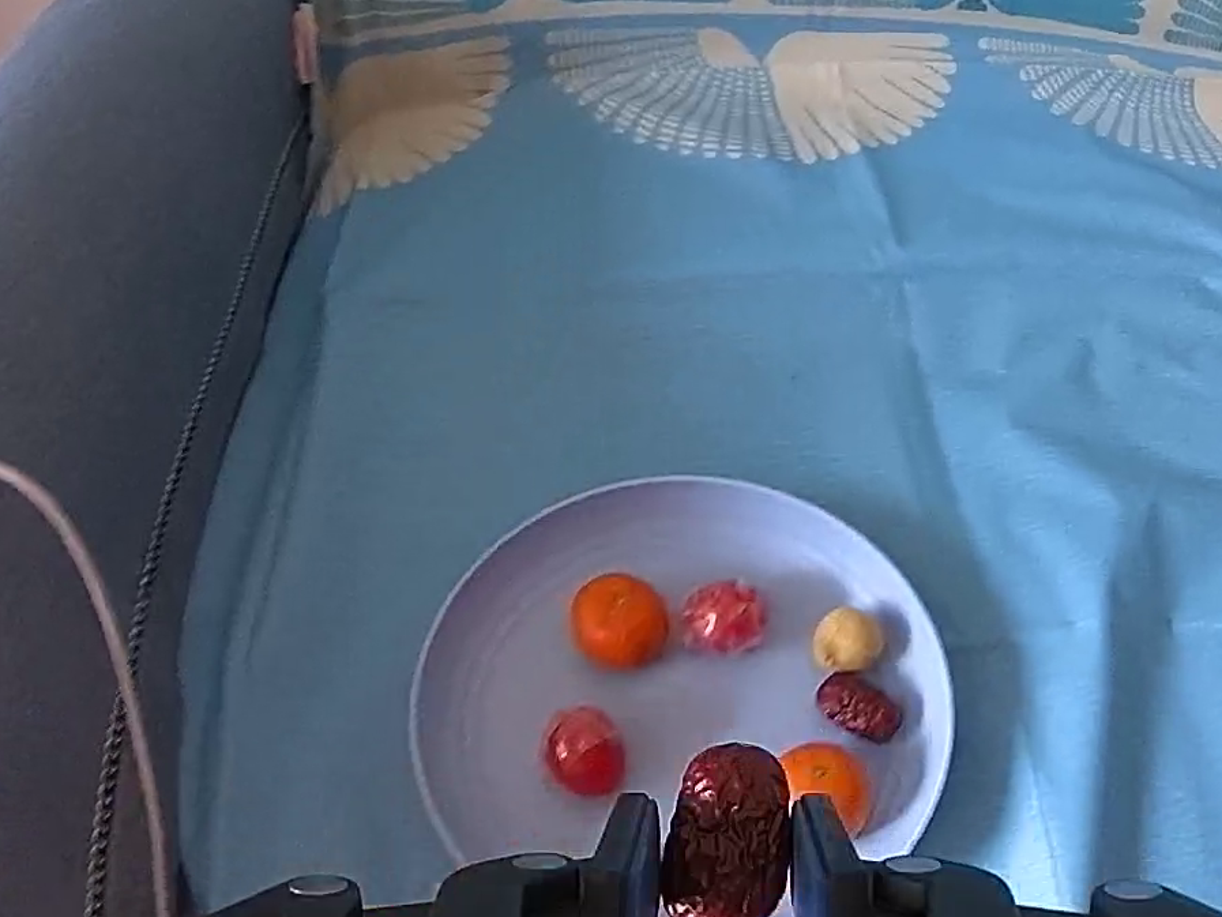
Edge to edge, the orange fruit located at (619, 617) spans 0.038 m.
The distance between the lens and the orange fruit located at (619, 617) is 0.380 m.
